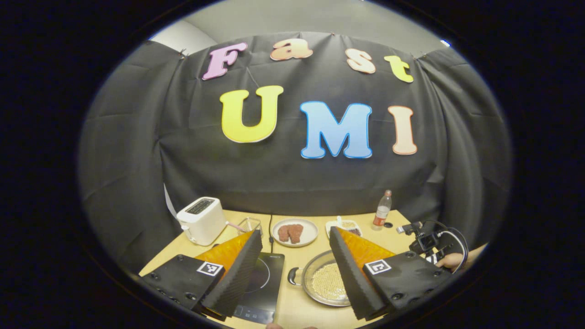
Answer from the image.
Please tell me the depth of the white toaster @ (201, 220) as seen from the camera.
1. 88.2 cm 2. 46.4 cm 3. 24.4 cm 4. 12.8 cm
2.
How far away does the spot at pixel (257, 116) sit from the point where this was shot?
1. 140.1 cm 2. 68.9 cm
2.
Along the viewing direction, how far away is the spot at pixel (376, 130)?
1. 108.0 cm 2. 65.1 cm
2.
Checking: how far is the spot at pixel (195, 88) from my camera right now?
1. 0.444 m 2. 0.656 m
2.
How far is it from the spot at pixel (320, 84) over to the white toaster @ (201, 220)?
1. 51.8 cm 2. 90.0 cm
2.
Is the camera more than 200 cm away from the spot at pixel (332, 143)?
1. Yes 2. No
2.
